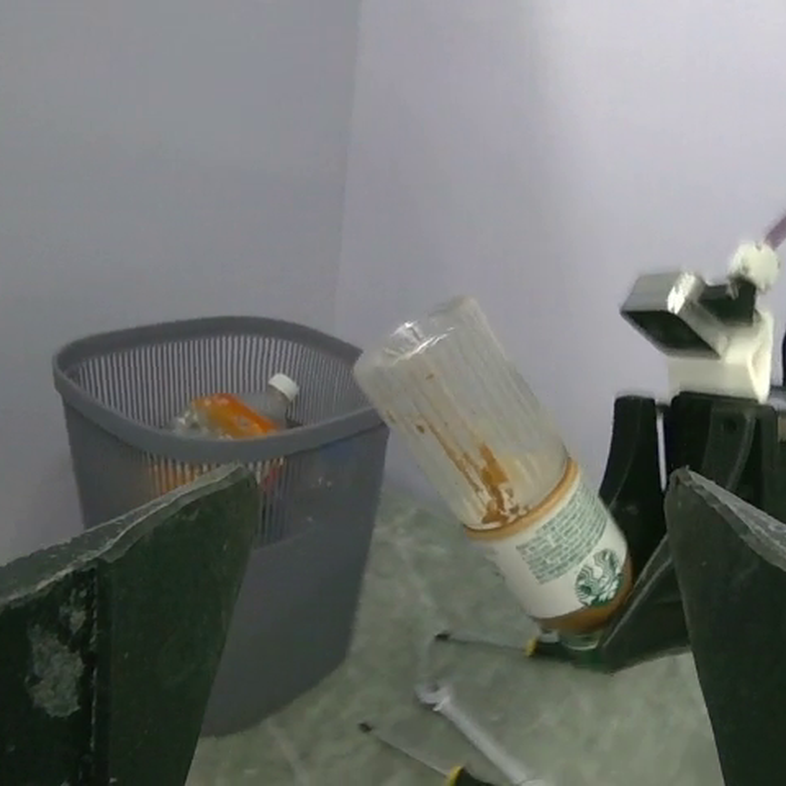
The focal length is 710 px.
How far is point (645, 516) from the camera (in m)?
0.343
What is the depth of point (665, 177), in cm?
77.6
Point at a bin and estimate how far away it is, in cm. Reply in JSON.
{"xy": [135, 372], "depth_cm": 64.1}
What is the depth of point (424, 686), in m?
0.694
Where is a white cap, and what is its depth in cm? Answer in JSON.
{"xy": [279, 383], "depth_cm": 70.7}
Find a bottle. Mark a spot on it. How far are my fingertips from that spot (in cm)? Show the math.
Where the fingertips would meet: pixel (458, 480), depth ≈ 14.9 cm
Bottle: pixel (439, 377), depth ≈ 24.3 cm
Ahead = object depth − fingertip depth = 24.3 − 14.9 = 9.4 cm
Right of the fingertips ≈ -1.0 cm
Down from the fingertips ≈ -2.4 cm
Total distance = √(ahead² + right² + down²) = √(9.4² + (-1.0)² + (-2.4)²) = 9.8 cm
